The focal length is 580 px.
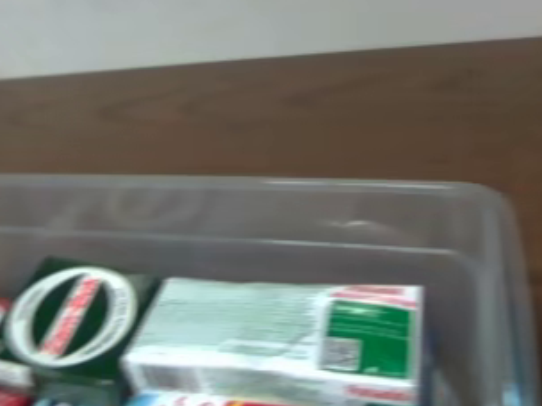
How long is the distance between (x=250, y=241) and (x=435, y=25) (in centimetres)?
38.8

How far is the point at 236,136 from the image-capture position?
49.7cm

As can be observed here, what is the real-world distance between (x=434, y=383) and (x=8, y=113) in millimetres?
542

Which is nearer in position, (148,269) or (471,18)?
(148,269)

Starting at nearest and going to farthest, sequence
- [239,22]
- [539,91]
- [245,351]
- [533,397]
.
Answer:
[533,397], [245,351], [539,91], [239,22]

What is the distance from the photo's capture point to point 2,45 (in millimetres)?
678

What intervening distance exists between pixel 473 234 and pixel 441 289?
0.038 meters

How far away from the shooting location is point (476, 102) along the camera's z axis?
47.6 centimetres

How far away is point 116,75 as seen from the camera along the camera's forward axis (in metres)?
0.655

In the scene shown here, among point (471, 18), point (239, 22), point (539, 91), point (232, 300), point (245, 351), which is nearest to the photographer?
point (245, 351)

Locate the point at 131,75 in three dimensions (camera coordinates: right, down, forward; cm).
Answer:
(-15.9, -14.5, 64.8)

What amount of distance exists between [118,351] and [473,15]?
1.560 feet

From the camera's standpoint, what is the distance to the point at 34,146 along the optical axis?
0.544 meters

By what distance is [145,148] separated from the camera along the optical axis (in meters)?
0.505

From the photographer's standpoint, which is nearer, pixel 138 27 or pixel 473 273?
pixel 473 273

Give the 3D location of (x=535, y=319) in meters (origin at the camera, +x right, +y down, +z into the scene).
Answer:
(0.132, 0.058, 0.294)

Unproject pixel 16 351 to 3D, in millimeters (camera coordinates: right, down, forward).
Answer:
(-110, 64, 255)

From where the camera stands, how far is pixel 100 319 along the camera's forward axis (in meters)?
0.264

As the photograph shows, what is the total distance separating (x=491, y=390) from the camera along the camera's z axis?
0.586 feet

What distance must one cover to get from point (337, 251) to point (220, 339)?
2.75 inches

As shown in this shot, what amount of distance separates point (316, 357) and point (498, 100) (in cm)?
33.4

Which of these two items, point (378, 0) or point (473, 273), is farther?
point (378, 0)

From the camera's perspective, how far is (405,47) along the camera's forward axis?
590mm
